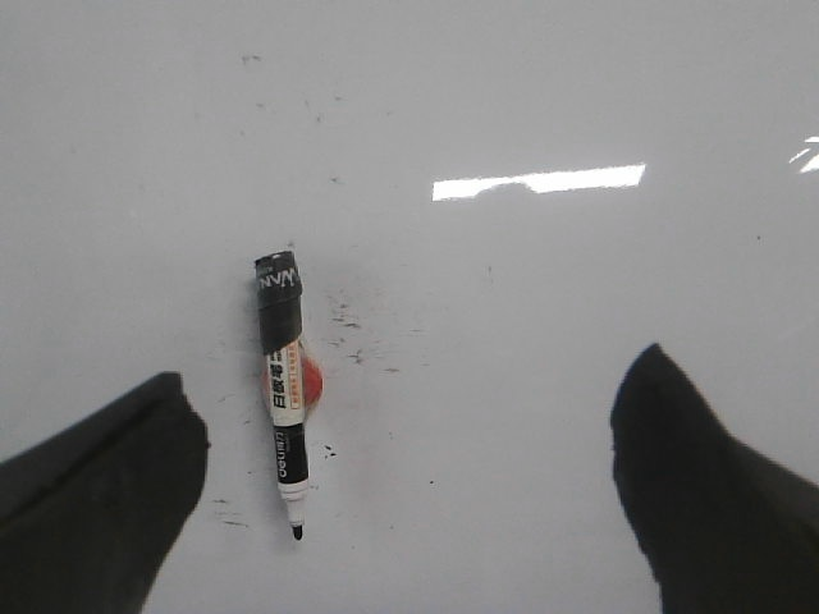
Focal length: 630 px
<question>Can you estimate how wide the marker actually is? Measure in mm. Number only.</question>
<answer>18</answer>
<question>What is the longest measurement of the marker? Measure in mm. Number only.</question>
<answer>139</answer>
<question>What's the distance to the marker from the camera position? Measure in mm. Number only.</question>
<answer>288</answer>
